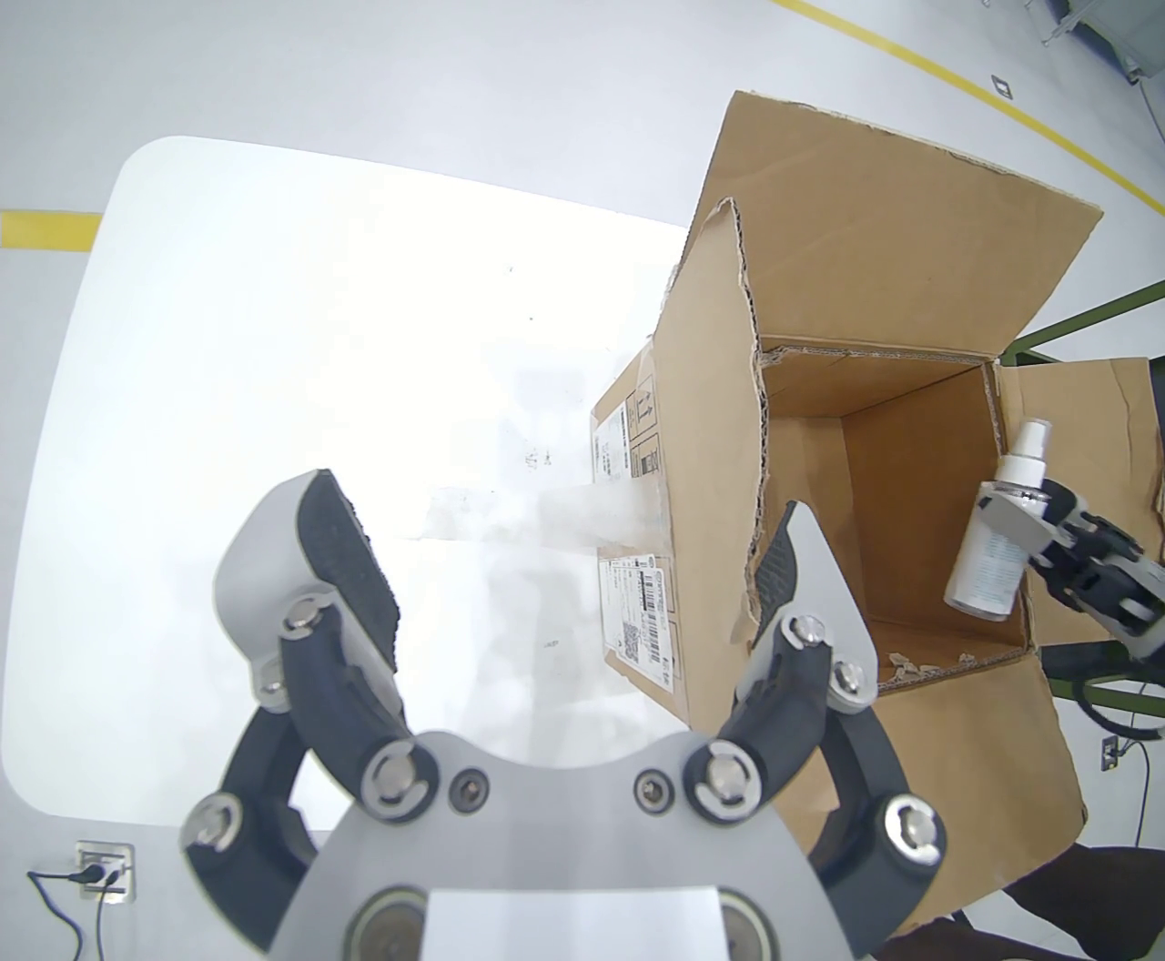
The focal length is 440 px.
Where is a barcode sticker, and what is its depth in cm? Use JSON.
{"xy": [644, 612], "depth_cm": 28.6}
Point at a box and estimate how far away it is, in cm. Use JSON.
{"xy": [699, 475], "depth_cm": 20.0}
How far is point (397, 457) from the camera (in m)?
0.376
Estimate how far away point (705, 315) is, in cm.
19.1
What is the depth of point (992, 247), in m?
0.249
